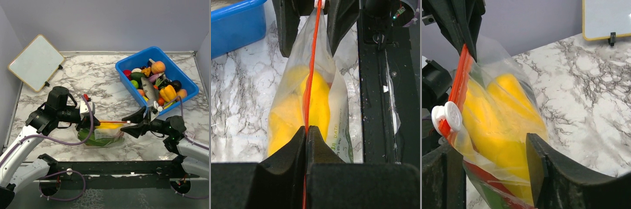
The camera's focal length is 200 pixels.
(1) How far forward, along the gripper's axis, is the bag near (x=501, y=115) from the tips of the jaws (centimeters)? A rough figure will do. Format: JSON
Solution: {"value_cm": 3}
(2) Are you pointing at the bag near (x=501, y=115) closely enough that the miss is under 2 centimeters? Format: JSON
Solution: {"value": true}
